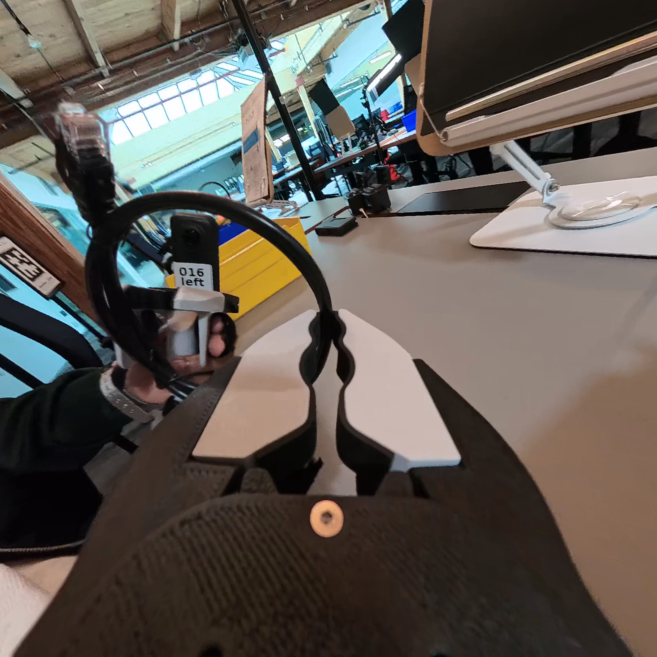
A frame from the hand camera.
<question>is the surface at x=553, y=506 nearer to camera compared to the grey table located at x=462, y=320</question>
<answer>yes</answer>
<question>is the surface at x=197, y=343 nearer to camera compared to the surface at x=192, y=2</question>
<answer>yes</answer>
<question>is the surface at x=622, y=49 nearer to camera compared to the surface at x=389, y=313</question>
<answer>yes</answer>
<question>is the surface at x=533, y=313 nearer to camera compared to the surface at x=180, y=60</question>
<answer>yes</answer>
